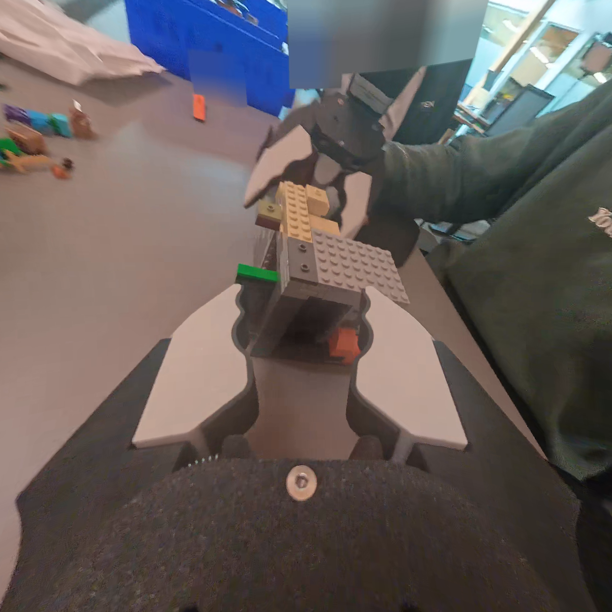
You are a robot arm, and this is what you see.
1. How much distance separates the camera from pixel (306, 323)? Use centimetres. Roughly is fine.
Looks like 20 centimetres.
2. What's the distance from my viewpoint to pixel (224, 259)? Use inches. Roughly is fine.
It's roughly 10 inches from the lens.
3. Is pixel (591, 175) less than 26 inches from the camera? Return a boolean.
True
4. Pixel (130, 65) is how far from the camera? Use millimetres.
Roughly 369 millimetres.
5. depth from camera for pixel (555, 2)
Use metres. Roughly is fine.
Roughly 3.74 metres from the viewpoint.
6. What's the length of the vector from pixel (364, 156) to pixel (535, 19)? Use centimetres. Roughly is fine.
I'd say 616 centimetres.
